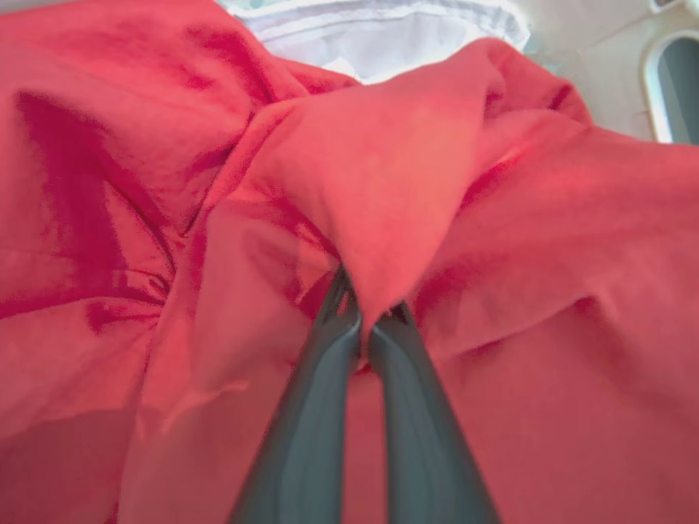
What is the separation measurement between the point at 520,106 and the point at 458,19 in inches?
2.09

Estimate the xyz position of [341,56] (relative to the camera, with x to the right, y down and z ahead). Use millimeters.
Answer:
(-3, -87, 147)

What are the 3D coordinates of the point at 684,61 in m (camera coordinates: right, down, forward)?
(0.304, -0.182, 0.296)

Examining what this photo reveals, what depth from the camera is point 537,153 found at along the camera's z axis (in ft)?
0.358

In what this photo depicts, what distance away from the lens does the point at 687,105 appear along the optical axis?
304 millimetres

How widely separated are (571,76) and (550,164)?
5.8cm

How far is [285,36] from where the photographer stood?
0.421ft

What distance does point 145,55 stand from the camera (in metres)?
0.092

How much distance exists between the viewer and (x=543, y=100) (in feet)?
0.390

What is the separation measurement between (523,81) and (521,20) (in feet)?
0.123

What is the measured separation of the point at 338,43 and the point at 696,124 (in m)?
0.367

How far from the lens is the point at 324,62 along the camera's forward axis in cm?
14.7

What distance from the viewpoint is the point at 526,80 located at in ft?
0.386

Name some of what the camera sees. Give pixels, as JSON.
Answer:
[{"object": "plain red garment", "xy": [389, 174]}]

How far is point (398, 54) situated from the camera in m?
0.154
